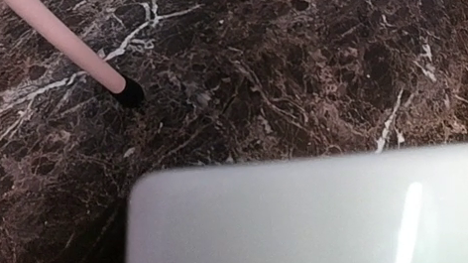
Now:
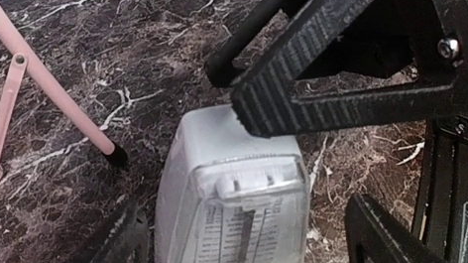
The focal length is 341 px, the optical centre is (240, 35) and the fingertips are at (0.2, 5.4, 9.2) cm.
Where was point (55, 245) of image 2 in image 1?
[43, 207]
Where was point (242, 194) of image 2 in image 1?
out of view
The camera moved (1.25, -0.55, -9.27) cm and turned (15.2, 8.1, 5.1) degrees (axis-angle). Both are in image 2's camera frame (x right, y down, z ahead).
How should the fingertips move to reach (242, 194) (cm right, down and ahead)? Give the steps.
In image 1: out of view, so can't triangulate
Depth ≈ 9.0 cm
Right of the camera ≈ 0.1 cm
Down from the camera ≈ 4.5 cm
From the fingertips = (right, down, depth) − fingertips = (0.1, 4.5, 9.0) − (0.2, 5.4, 9.2) = (-0.1, -0.9, -0.2) cm
Between the fingers? yes
